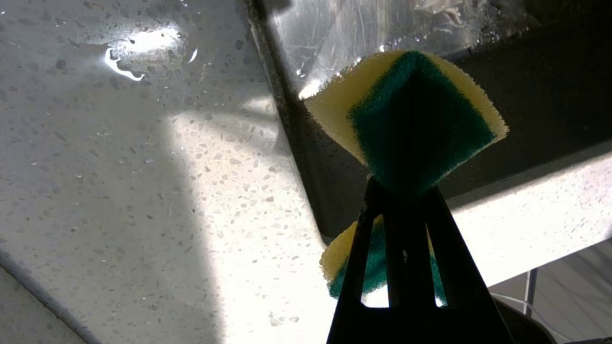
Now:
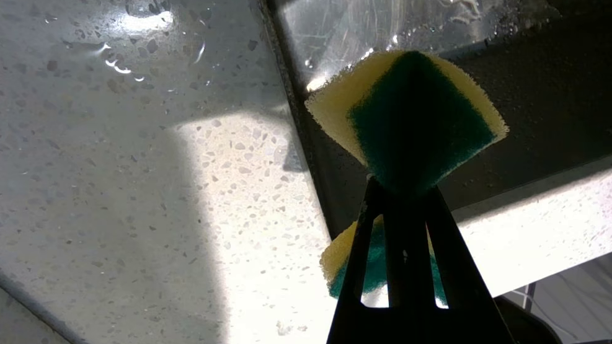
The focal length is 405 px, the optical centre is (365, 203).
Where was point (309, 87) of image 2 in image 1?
[301, 95]
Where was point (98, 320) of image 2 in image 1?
[100, 308]
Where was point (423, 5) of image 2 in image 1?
[408, 16]
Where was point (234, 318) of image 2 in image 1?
[228, 307]
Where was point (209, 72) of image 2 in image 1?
[201, 70]
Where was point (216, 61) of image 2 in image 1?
[206, 59]
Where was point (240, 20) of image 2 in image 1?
[228, 22]
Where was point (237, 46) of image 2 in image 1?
[225, 46]
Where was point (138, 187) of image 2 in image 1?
[137, 177]
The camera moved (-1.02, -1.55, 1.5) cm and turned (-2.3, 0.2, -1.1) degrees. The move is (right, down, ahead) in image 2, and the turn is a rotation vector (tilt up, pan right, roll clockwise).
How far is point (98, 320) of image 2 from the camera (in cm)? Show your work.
Match in image 1: (100, 308)
Lens distortion: small
Without the rotation = (100, 308) rotated by (2.3, -0.2, 1.1) degrees = (99, 286)
Shift in y = 286 - 320 = -34 px
Pixels from centre = 286 - 203 = 83 px
Depth = (focal length · move down - pixels from centre · move ahead) / shift = (405 · (-1.55) - 83 · 1.5) / (-34) = (-627.75 - 124.5) / (-34) = -752.25 / (-34) = 22.1 cm
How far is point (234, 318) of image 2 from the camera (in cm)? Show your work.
Match in image 1: (228, 307)
Lens distortion: small
Without the rotation = (228, 307) rotated by (2.3, -0.2, 1.1) degrees = (226, 287)
Shift in y = 287 - 318 = -31 px
Pixels from centre = 287 - 203 = 84 px
Depth = (focal length · move down - pixels from centre · move ahead) / shift = (405 · (-1.55) - 84 · 1.5) / (-31) = (-627.75 - 126) / (-31) = -753.75 / (-31) = 24.3 cm
